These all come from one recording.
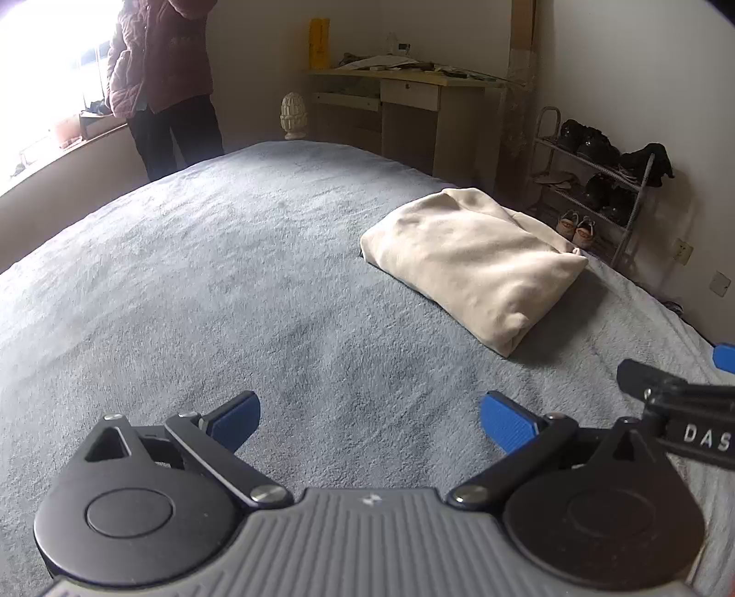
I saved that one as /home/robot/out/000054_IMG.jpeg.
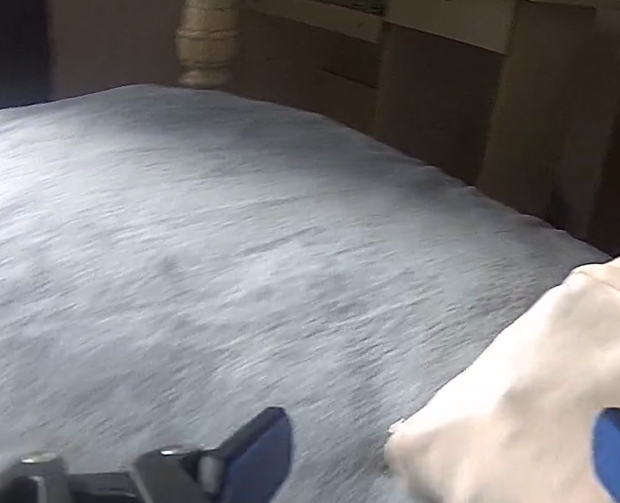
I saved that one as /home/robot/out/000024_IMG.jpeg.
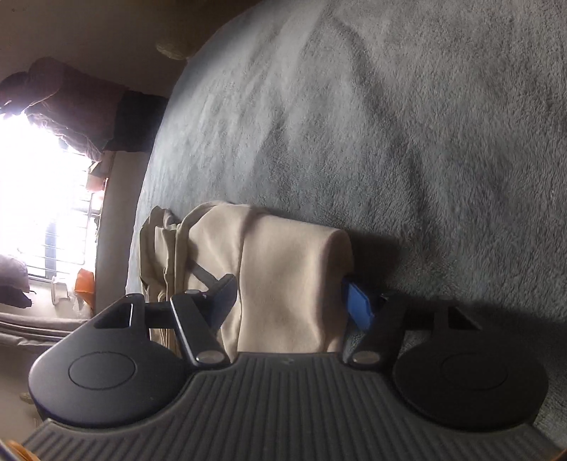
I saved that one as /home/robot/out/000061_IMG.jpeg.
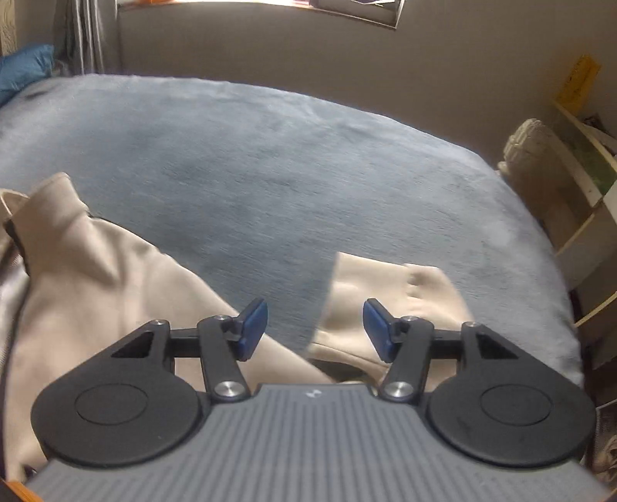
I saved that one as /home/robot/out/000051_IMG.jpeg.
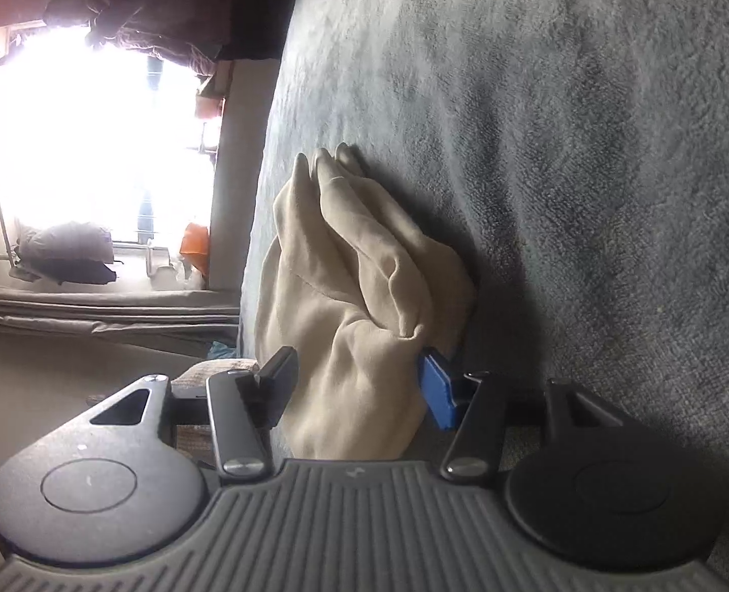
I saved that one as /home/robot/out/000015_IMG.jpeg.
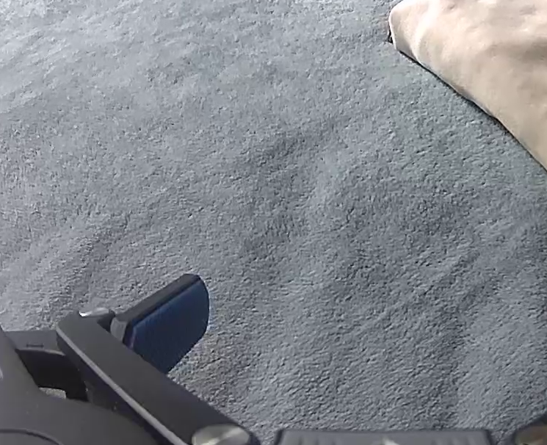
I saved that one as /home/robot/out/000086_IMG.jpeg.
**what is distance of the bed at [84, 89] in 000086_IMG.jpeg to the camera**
That's 45 cm.

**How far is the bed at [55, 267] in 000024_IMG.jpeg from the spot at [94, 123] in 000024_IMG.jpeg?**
Close to 31 cm.

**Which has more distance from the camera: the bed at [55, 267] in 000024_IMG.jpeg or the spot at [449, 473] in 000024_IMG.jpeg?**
Probably the bed at [55, 267] in 000024_IMG.jpeg.

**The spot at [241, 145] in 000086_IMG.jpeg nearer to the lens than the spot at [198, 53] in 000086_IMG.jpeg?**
yes

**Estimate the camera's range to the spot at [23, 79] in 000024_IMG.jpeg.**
About 106 cm from the camera.

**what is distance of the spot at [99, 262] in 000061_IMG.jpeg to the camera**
Looks like 141 cm.

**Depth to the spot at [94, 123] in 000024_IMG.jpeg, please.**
The spot at [94, 123] in 000024_IMG.jpeg sits about 69 cm away.

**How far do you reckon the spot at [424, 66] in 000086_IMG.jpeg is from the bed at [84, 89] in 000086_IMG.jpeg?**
Just about 29 cm.

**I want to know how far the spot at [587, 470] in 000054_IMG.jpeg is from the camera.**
It's 6 cm away.

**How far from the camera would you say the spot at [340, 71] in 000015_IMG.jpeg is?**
Roughly 34 cm.

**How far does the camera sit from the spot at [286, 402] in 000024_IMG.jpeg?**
Depth: 33 cm.

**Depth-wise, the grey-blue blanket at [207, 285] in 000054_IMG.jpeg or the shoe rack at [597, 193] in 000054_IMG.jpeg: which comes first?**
The grey-blue blanket is closest.

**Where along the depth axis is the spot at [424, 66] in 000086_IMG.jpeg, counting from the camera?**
Around 40 cm.

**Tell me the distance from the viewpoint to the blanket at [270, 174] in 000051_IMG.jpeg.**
Close to 32 cm.

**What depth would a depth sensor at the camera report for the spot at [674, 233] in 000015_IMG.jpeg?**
Close to 7 cm.

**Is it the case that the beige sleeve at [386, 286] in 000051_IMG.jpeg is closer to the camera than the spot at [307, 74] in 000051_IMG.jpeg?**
yes

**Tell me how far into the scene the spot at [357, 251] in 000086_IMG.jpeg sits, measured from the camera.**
The camera is 31 cm from the spot at [357, 251] in 000086_IMG.jpeg.

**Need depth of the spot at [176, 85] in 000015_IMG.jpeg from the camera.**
Looks like 185 cm.

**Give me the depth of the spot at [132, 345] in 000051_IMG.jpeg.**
The camera is 7 cm from the spot at [132, 345] in 000051_IMG.jpeg.

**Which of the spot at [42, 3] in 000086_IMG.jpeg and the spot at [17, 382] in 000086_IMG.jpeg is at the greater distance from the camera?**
The spot at [42, 3] in 000086_IMG.jpeg is farther.

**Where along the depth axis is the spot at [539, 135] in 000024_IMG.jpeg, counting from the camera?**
Depth: 123 cm.

